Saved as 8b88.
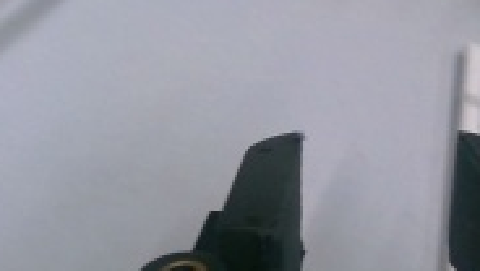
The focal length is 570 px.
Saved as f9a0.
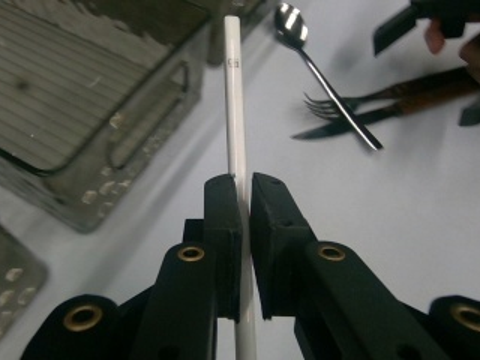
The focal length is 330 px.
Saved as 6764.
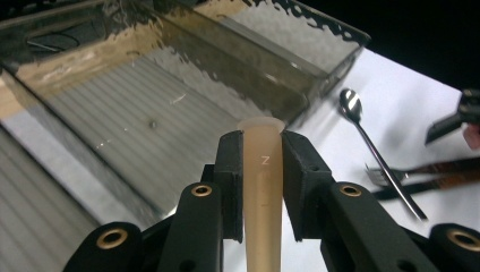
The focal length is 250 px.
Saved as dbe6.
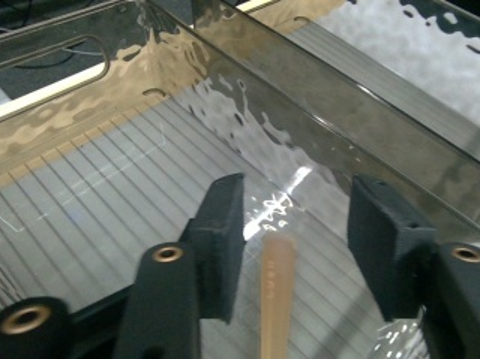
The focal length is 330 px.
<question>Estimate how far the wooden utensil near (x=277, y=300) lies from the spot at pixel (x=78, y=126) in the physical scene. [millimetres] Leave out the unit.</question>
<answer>177</answer>
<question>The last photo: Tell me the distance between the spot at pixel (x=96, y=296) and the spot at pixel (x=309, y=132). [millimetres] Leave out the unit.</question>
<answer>145</answer>
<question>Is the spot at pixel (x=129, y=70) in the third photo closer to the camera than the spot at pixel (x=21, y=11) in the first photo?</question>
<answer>no</answer>
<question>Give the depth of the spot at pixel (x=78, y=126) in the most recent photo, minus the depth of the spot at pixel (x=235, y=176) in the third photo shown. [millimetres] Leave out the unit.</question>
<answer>161</answer>
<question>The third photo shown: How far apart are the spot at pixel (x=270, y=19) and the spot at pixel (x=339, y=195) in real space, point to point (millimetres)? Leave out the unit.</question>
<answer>389</answer>
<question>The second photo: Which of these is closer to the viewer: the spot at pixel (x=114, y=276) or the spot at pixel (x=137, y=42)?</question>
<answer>spot at pixel (x=114, y=276)</answer>
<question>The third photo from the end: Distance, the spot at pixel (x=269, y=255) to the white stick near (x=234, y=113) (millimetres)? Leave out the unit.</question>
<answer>54</answer>
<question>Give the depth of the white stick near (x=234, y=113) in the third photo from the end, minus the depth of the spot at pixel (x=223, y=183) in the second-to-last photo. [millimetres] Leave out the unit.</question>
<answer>37</answer>
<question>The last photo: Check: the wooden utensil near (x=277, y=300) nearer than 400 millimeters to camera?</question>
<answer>yes</answer>
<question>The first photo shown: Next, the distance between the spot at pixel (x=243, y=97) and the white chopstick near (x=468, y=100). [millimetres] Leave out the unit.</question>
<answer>79</answer>
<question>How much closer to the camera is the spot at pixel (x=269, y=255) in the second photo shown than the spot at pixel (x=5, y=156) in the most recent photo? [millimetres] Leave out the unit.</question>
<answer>141</answer>
